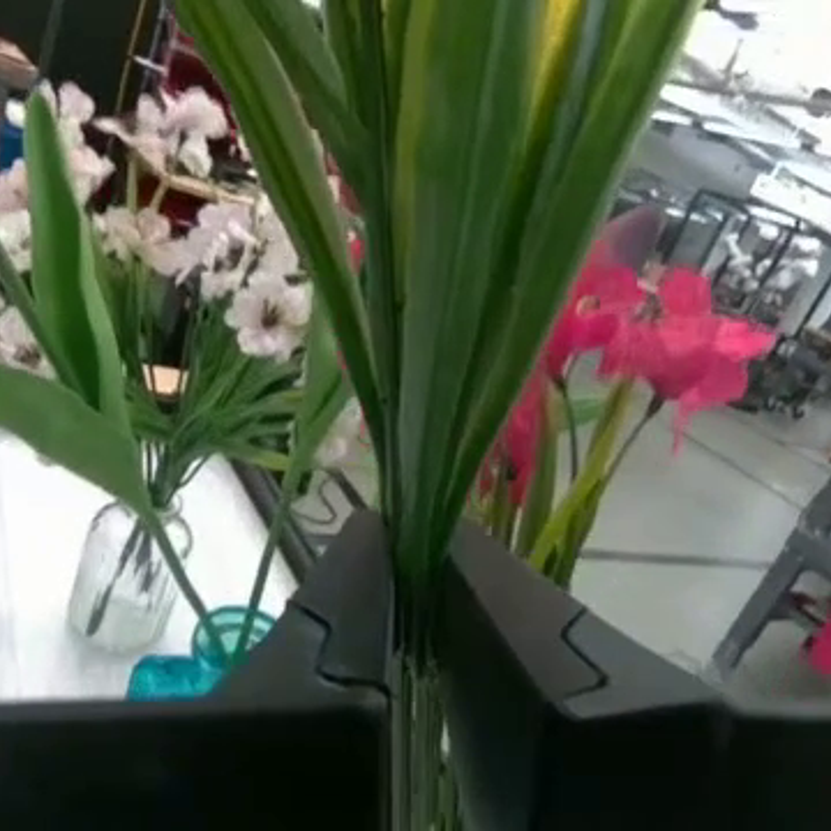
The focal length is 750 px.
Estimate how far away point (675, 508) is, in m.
3.624
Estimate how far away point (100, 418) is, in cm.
18.2
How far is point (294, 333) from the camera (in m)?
0.284
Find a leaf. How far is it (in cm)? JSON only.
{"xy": [1, 393], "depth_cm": 15.9}
